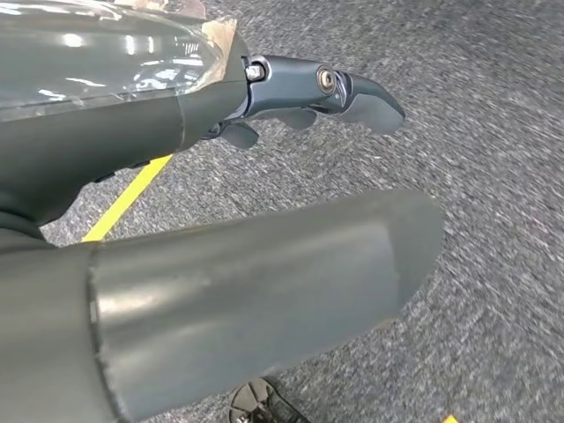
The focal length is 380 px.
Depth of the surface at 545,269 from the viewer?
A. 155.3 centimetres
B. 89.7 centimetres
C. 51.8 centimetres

C

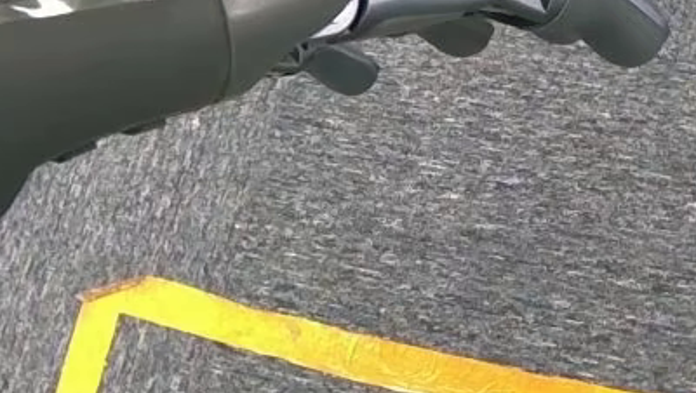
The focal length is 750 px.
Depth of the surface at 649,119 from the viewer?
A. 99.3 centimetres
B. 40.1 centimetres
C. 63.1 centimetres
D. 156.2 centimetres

C

